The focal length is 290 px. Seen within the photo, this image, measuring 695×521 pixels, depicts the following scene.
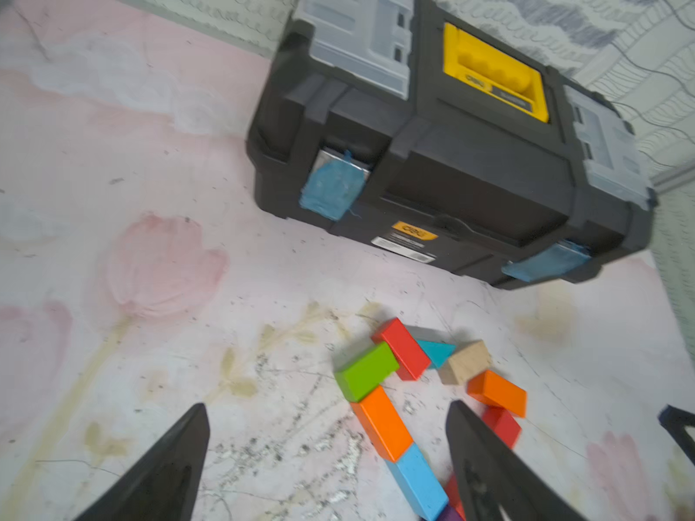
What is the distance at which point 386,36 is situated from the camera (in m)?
0.248

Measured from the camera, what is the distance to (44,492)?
0.208 meters

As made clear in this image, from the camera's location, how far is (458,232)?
0.312 m

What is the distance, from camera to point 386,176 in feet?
0.818

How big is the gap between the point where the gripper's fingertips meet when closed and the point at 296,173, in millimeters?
206

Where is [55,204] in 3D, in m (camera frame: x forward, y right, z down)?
(0.272, -0.292, -0.052)

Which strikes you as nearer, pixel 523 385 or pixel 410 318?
pixel 410 318

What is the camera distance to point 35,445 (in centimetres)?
21.4

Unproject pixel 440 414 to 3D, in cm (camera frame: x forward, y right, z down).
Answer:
(35.0, 10.6, 16.7)

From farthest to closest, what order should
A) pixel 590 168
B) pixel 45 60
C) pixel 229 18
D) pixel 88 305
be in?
pixel 229 18
pixel 45 60
pixel 590 168
pixel 88 305

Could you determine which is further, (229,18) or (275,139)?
(229,18)

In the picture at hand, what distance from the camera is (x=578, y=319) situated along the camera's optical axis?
492mm

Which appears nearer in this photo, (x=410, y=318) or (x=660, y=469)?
(x=410, y=318)

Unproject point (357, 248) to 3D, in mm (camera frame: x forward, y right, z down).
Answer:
(384, 11, -15)

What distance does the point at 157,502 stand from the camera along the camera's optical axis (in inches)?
2.68

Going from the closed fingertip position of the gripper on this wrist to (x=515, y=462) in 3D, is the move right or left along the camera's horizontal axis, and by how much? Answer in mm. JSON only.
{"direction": "right", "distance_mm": 46}

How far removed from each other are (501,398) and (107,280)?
436mm

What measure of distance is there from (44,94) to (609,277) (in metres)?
0.876

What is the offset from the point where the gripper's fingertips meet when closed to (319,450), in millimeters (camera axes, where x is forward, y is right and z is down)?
(194, -23, 126)

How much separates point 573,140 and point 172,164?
43.1cm

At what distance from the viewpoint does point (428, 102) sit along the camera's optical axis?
241 mm

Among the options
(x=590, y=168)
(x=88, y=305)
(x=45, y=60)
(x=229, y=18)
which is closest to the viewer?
(x=88, y=305)

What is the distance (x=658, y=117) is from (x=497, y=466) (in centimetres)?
75.6

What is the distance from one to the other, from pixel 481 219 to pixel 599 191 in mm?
109

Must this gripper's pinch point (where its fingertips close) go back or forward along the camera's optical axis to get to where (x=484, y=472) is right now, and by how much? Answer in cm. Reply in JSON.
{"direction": "back", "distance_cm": 1.8}

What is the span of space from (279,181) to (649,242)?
36.8 centimetres

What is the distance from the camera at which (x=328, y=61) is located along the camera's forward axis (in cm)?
21.3
